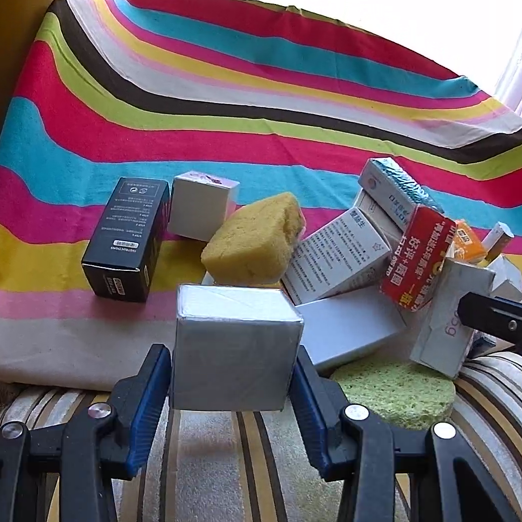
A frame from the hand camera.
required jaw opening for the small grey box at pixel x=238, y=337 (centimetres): 4.1
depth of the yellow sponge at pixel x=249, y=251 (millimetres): 161
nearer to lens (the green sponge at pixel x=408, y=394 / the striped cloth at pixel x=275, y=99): green sponge
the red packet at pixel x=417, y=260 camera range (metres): 0.145
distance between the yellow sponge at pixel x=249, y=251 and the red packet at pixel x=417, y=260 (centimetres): 9.3
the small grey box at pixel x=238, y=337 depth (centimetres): 9.9
